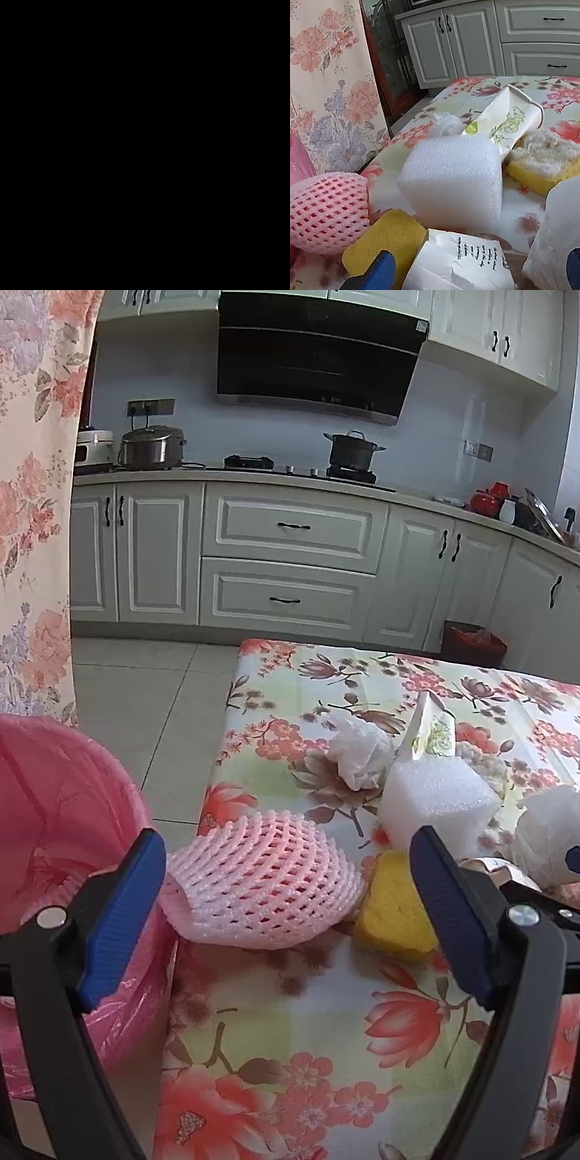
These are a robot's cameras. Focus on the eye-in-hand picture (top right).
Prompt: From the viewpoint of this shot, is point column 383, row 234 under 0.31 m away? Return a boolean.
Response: true

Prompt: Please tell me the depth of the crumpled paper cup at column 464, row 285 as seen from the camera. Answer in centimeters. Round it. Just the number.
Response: 11

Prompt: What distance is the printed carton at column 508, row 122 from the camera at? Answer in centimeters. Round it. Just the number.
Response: 23

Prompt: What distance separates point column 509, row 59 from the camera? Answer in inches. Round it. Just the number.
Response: 62

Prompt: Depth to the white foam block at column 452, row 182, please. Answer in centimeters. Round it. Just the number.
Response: 16

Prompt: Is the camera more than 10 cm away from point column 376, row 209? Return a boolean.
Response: true

